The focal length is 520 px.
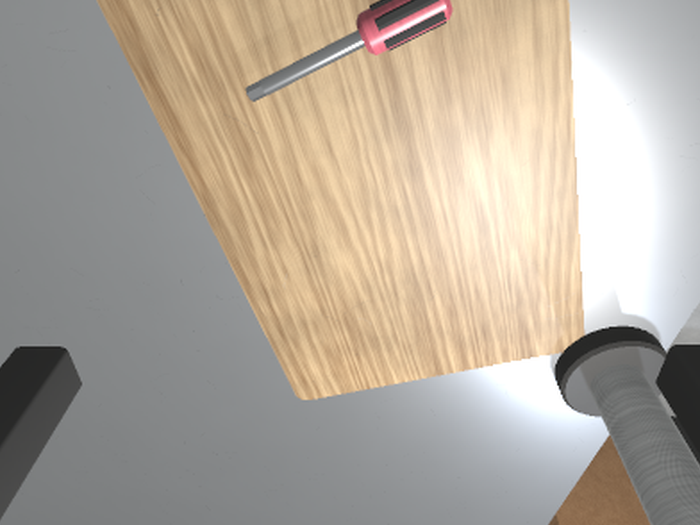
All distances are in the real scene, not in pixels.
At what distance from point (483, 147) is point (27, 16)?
0.903 ft

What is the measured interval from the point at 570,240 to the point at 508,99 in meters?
0.119

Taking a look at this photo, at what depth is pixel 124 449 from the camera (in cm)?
51.6

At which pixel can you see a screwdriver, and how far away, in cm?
(374, 33), 27.1 cm

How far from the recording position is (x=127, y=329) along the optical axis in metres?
0.427

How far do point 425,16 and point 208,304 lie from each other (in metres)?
0.262

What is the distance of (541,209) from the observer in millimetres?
357

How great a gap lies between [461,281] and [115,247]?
255 mm

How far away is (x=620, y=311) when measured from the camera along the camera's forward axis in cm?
40.8

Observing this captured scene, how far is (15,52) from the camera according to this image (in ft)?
1.001

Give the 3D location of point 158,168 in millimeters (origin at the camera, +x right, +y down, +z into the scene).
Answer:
(-125, -62, 345)

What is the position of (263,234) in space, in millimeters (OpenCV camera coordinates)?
(-61, -20, 373)

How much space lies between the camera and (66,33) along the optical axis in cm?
29.8

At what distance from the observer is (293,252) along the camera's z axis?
38.1 cm

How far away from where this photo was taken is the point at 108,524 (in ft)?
1.949
